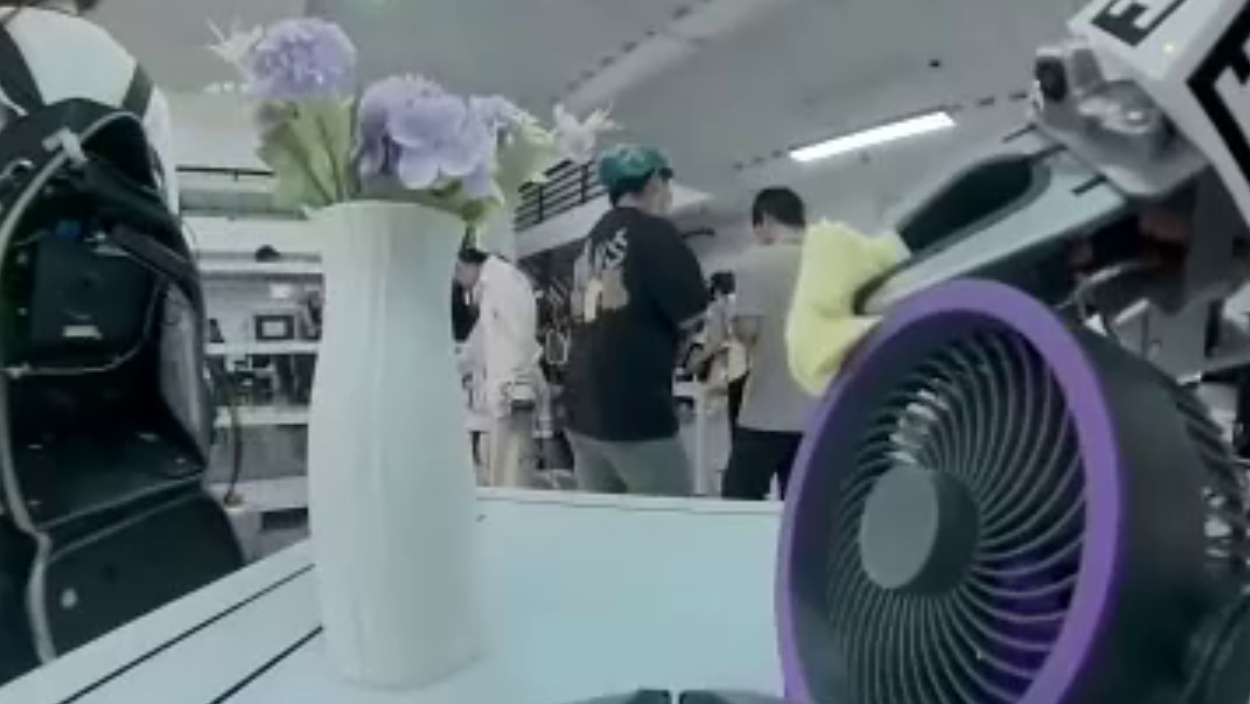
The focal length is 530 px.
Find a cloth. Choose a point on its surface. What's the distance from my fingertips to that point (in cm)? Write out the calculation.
Where the fingertips would meet: at (708, 671), depth ≈ 11.0 cm
Cloth: at (639, 285), depth ≈ 136.5 cm
Ahead = object depth - fingertip depth = 136.5 - 11.0 = 125.5 cm
Right of the fingertips ≈ -9.7 cm
Down from the fingertips ≈ -43.3 cm
Distance = sqrt(ahead^2 + right^2 + down^2) = sqrt(125.5^2 + (-9.7)^2 + (-43.3)^2) = 133.1 cm
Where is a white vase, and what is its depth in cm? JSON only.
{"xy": [386, 446], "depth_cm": 23.2}
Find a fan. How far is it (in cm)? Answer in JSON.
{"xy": [1017, 541], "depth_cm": 13.0}
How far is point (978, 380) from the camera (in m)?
0.153
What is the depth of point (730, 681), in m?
0.269
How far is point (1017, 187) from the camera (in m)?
0.192
